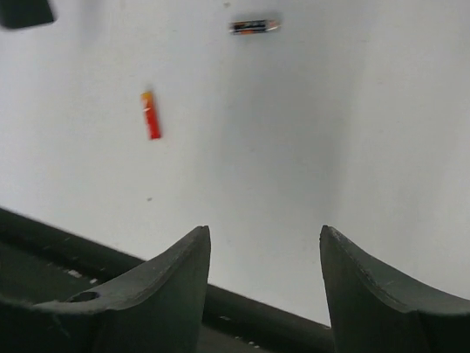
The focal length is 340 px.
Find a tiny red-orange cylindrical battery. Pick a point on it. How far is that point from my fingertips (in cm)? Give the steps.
Where the fingertips would meet: at (264, 234), depth ≈ 14.9 cm
Tiny red-orange cylindrical battery: at (147, 100), depth ≈ 31.1 cm
Ahead = object depth - fingertip depth = 31.1 - 14.9 = 16.2 cm
Right of the fingertips ≈ -10.8 cm
Down from the fingertips ≈ -10.5 cm
Distance = √(ahead² + right² + down²) = √(16.2² + (-10.8)² + (-10.5)²) = 22.1 cm
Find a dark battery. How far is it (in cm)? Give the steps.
Pixel: (247, 27)
Edges: (229, 28), (279, 25)
Apparent span = √((279 - 229)² + (28 - 25)²) = 50 px
Physical span ≈ 4.3 cm
Distance = focal length × physical span / apparent span = 340 × 4.3 / 50 = 29.2 cm
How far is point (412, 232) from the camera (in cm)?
27.1
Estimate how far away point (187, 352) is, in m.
0.112
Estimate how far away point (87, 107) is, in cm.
33.8
